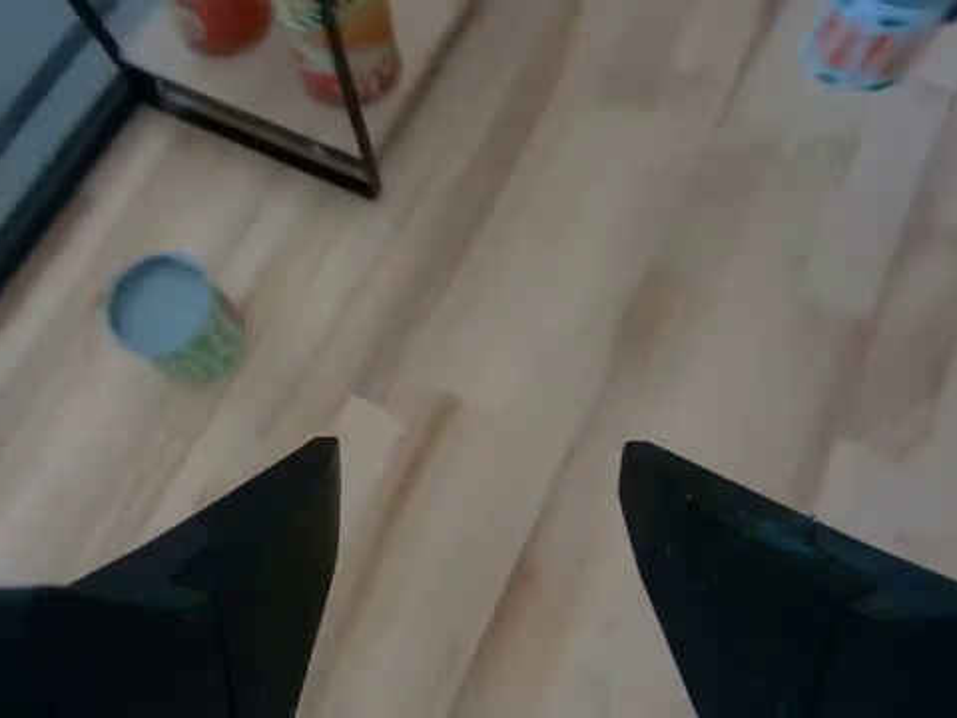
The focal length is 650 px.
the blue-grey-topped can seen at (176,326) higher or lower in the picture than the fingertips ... higher
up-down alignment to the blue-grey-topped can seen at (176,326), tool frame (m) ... down by 0.050
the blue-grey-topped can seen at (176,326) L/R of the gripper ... left
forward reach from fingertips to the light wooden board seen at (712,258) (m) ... 0.321
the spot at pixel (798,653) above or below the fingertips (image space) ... below
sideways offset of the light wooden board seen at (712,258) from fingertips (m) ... right by 0.169
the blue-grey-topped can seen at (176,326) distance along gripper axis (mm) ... 258
